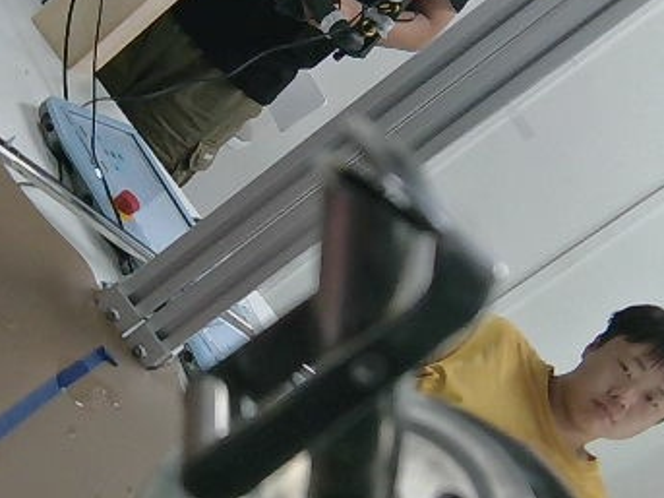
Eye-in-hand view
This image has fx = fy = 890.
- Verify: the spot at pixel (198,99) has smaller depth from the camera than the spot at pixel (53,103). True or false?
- False
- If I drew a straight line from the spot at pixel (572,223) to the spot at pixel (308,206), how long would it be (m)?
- About 2.03 m
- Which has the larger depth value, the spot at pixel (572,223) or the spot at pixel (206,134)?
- The spot at pixel (572,223)
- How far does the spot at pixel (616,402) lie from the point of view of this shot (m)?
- About 1.65 m
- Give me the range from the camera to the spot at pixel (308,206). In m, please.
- About 0.60 m
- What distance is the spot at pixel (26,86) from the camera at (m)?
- About 1.08 m
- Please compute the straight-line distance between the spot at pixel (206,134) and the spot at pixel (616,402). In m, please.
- About 0.89 m
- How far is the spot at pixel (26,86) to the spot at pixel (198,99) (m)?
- About 0.56 m
